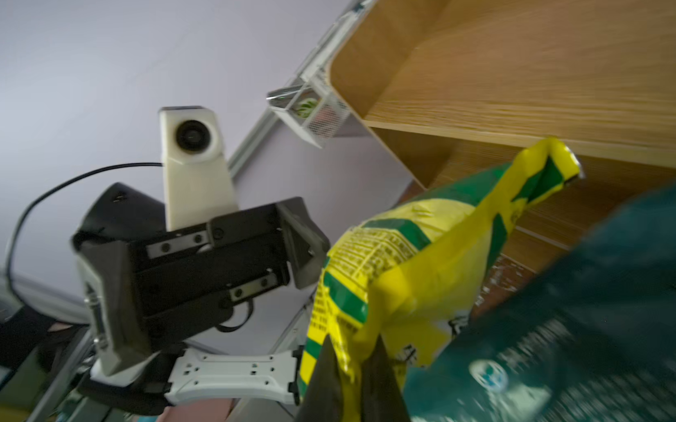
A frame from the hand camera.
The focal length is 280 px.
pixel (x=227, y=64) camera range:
58.2 centimeters
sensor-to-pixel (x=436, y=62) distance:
28.5 centimeters
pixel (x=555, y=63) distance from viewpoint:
17.1 centimeters
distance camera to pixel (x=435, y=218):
8.8 centimeters
